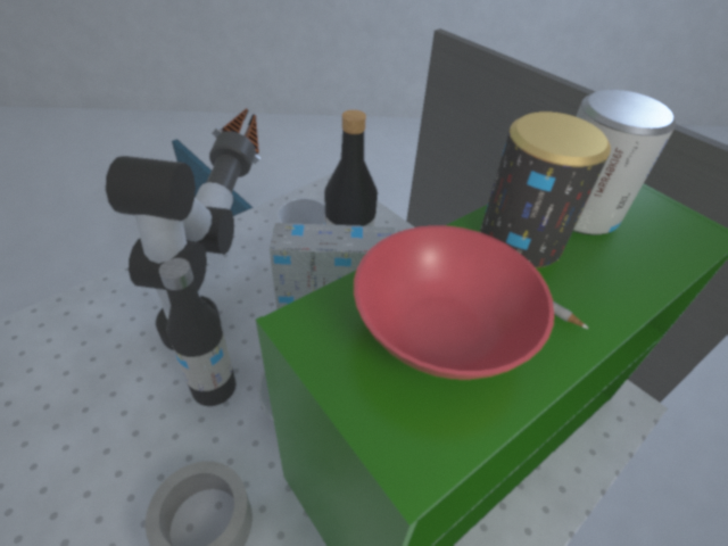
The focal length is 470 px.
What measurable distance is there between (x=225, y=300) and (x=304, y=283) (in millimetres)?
225

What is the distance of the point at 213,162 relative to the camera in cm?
77.9

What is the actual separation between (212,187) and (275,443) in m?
0.38

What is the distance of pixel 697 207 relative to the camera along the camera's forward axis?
2.529ft

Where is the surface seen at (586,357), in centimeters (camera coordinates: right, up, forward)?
(16.3, -6.2, 34.6)

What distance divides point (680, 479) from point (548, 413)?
4.817 feet

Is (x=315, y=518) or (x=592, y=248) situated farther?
(x=315, y=518)

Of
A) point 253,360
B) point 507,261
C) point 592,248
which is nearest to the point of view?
point 507,261

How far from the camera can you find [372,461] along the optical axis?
0.28 m

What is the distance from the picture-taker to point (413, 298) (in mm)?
372

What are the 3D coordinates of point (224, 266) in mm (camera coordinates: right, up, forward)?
(-239, 11, 813)

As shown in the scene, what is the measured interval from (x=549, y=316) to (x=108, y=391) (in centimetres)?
58.4

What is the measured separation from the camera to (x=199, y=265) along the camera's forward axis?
62.5 centimetres

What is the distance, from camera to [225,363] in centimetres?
59.6

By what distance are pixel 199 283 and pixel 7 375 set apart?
0.30m

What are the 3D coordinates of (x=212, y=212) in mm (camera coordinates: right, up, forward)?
(-215, 86, 671)

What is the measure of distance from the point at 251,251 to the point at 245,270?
0.05m

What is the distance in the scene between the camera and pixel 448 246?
37.9 centimetres

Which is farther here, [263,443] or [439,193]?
[439,193]

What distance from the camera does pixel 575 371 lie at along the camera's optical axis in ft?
1.11

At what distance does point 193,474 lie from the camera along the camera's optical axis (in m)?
0.52

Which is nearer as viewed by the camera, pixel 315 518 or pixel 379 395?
pixel 379 395

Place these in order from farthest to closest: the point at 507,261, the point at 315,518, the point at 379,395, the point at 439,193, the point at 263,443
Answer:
the point at 439,193 > the point at 263,443 > the point at 315,518 > the point at 507,261 > the point at 379,395
